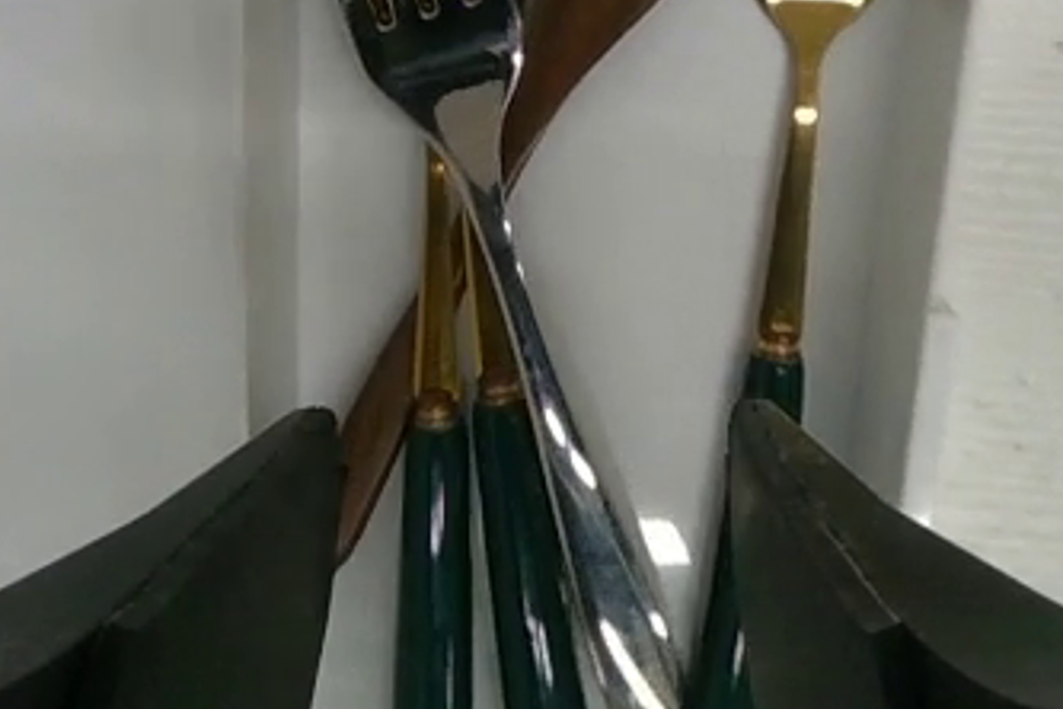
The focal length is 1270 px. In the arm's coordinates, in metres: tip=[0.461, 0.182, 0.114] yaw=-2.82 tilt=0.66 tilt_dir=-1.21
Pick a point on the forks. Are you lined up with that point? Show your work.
Forks: at (499, 241)
Going straight down, the gripper lands at: (559, 294)
Error right in the image ≈ -0.010 m
Error up in the image ≈ 0.011 m
Image right, in the arm's axes = (cos(yaw), sin(yaw)) = (cos(-2.82), sin(-2.82)) = (-0.949, -0.316)
Image up, in the arm's axes = (-sin(yaw), cos(yaw)) = (0.316, -0.949)
Move = error right × image right + error up × image up = -0.010 × (-0.949, -0.316) + 0.011 × (0.316, -0.949) = (0.013, -0.007) m
Target = tip + move = (0.461, 0.182) + (0.013, -0.007) = (0.474, 0.175) m
Distance to move = √(0.013² + (-0.007)²) = 0.015 m
Lined up (within 0.02 m)? 0.015 < 0.02, so yes
